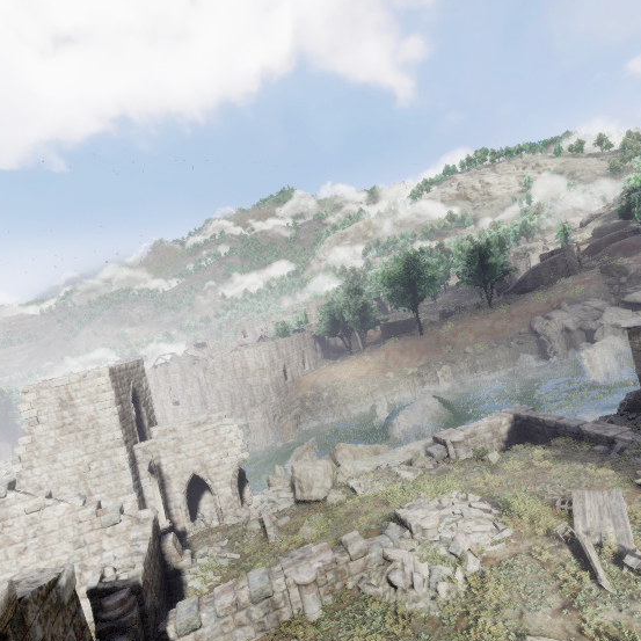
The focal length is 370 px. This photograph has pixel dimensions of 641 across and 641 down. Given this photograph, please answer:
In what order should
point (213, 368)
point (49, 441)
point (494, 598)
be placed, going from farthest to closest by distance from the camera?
point (213, 368) > point (49, 441) > point (494, 598)

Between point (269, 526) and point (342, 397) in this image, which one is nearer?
point (269, 526)

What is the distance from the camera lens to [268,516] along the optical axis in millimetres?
17197

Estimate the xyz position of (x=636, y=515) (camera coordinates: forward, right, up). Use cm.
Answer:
(1247, 1011, -625)

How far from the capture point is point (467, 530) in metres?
13.4

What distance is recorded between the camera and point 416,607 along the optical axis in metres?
11.3

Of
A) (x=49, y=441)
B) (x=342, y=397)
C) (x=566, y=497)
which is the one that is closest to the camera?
(x=566, y=497)

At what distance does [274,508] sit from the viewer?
2002 cm

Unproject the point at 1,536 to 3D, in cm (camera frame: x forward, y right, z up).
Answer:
(1368, -1203, -814)

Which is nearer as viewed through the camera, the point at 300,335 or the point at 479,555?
the point at 479,555

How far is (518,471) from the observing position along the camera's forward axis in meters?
16.7

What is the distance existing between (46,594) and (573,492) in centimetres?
1532

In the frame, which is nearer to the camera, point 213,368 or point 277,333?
point 213,368

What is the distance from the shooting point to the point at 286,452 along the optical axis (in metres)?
37.1

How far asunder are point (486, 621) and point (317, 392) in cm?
3921

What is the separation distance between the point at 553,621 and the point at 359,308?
49.2 meters

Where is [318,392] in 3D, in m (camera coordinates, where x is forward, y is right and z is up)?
(48.84, -0.41, -9.47)

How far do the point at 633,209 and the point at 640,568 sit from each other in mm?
87140

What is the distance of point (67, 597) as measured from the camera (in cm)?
689

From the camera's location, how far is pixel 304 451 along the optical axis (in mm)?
31644

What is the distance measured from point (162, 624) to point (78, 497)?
6.57m

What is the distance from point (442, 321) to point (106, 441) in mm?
48695

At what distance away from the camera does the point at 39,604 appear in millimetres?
6049
